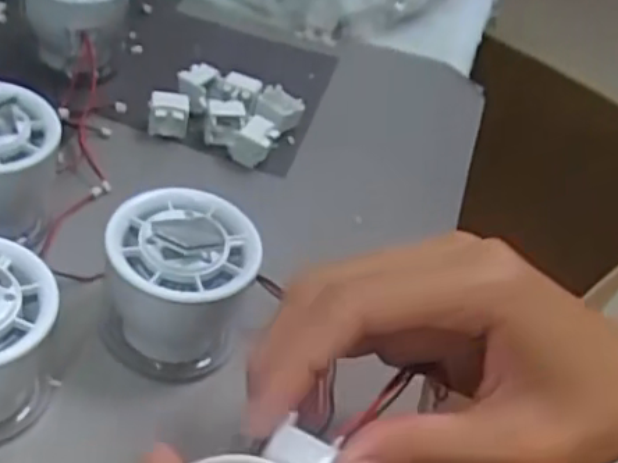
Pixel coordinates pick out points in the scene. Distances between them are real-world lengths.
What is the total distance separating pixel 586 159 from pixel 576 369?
32.87 inches

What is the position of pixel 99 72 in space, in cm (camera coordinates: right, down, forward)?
(-11.7, -8.8, 42.8)

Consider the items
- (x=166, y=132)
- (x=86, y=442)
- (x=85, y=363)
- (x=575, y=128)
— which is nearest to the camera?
(x=86, y=442)

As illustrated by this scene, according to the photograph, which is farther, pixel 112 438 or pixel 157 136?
pixel 157 136

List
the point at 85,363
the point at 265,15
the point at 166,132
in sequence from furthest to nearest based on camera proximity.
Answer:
the point at 265,15 → the point at 166,132 → the point at 85,363

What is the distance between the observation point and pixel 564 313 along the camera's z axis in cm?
24.2

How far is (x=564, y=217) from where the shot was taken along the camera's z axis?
3.496 feet

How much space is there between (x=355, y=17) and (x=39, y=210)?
0.247m

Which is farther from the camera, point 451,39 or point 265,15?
point 451,39

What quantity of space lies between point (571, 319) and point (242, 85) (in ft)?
0.763

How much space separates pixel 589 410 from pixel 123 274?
0.501 ft

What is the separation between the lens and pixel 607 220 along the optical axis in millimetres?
1087

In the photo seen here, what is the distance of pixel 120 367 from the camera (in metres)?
0.301

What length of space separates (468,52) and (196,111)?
0.242m

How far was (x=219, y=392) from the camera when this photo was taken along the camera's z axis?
0.309 m

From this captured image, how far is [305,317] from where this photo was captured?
23.1cm

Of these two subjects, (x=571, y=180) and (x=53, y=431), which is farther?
(x=571, y=180)

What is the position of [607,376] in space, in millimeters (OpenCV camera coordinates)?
(85, 43, 244)

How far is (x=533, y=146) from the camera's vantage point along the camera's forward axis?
98.4 cm

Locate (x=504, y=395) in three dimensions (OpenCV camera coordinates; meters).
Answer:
(0.055, 0.048, 0.236)

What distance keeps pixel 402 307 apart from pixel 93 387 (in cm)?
13.5

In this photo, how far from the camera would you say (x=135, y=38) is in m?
0.462

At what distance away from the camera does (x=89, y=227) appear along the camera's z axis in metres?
0.370
